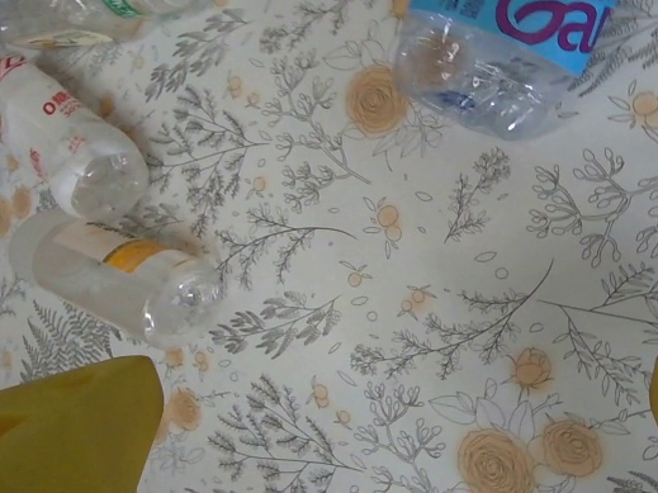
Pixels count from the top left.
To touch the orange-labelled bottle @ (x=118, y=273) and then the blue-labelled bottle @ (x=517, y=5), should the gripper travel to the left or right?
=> Right.
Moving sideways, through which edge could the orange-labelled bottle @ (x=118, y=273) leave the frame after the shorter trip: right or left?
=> Left.
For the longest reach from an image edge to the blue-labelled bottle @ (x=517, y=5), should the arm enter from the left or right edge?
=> Left.
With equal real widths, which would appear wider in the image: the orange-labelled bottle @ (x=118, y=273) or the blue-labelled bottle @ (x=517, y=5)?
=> The blue-labelled bottle.
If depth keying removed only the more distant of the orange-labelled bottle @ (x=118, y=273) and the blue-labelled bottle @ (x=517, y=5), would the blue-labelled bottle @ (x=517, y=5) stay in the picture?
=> Yes.
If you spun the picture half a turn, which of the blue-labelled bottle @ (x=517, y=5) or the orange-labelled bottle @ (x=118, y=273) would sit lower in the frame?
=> The blue-labelled bottle.
